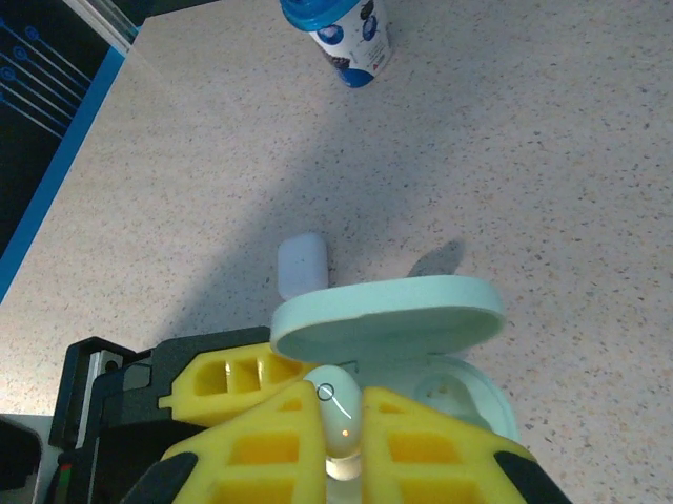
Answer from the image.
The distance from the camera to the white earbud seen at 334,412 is 8.8 cm.
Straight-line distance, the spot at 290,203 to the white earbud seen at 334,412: 32.4 cm.
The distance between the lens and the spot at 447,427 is 7.0 cm.
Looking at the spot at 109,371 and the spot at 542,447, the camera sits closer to the spot at 109,371.
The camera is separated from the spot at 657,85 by 30.2 cm.
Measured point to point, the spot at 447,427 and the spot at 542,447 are 22.3 cm apart.
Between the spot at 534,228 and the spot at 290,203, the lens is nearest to the spot at 534,228.
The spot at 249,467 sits 5.9 cm from the camera.
